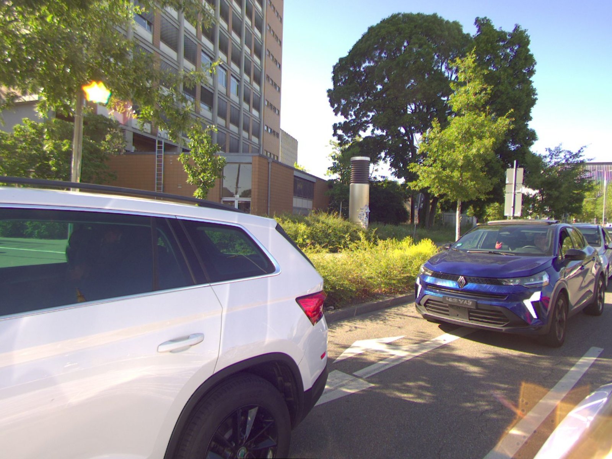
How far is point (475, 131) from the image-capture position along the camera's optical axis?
11.5 metres

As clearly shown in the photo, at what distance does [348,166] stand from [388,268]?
14904 mm

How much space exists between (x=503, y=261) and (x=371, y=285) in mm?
2831

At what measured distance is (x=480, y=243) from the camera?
7.17m

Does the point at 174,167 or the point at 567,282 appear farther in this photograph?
the point at 174,167

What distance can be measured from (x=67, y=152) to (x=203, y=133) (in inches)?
719

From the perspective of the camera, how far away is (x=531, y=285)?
4756mm

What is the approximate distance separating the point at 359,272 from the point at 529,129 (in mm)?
29315

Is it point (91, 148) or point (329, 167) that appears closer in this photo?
point (91, 148)

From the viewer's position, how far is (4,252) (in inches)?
49.8

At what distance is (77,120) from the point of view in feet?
14.3

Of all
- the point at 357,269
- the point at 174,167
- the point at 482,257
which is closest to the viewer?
the point at 482,257

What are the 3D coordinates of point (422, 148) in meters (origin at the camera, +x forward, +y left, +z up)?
(11.57, -3.43, 2.33)

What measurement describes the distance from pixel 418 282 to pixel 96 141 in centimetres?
2011

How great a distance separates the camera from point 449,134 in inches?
454

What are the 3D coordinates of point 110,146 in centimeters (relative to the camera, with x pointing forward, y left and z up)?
(2026, 1088, 442)

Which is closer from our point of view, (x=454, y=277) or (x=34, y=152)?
(x=454, y=277)

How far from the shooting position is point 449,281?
207 inches

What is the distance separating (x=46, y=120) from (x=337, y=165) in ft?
63.3

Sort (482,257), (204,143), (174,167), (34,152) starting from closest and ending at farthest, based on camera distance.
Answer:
1. (482,257)
2. (204,143)
3. (34,152)
4. (174,167)

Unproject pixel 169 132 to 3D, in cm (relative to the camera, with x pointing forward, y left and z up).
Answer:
(470, 174, 119)

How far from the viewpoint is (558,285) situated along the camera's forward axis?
195 inches

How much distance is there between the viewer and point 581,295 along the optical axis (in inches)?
224
